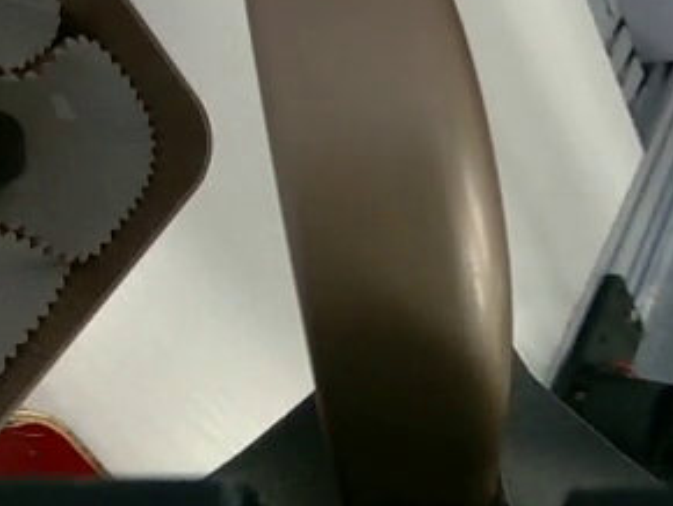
3D distance between the spot at (300, 131) and the spot at (381, 140): 0.6 cm
range to the spot at (75, 374): 32.8 cm
estimated depth of the spot at (298, 430): 8.9 cm
